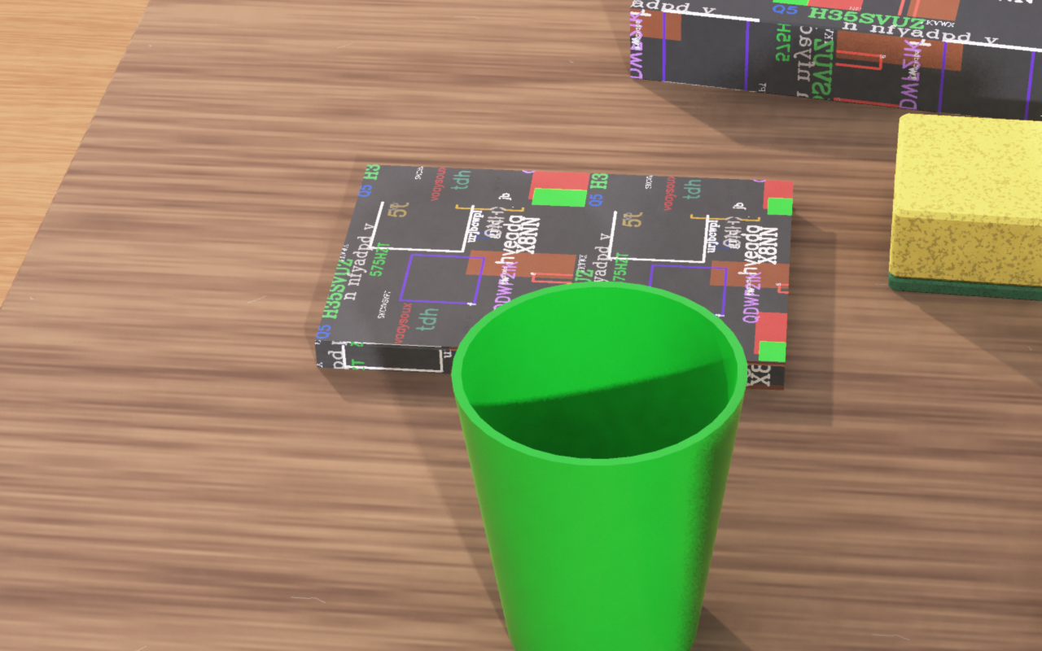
How far is it from the cup at (600, 517) over to the surface at (653, 557) in metres? Number only.
0.028

The surface at (722, 524) — depth in metres? Number only.
0.848

Is the surface at (900, 575) less than 1.6 m out from the lens? Reply YES or NO.
YES.

